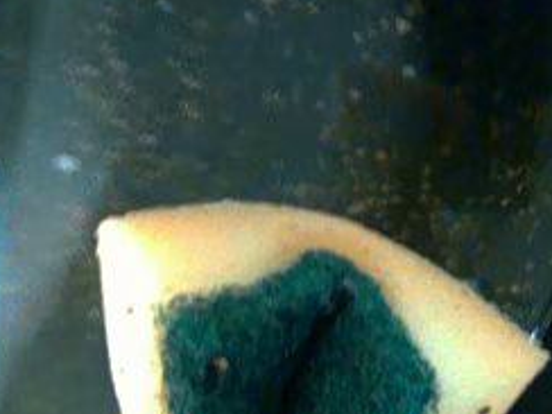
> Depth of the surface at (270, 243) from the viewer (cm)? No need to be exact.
approx. 9 centimetres
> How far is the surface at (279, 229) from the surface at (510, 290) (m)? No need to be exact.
approx. 0.13 metres
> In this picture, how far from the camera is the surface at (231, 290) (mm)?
approx. 81 millimetres
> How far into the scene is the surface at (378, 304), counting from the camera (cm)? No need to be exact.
approx. 8 centimetres
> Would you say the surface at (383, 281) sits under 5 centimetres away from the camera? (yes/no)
no
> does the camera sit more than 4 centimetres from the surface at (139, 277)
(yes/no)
yes
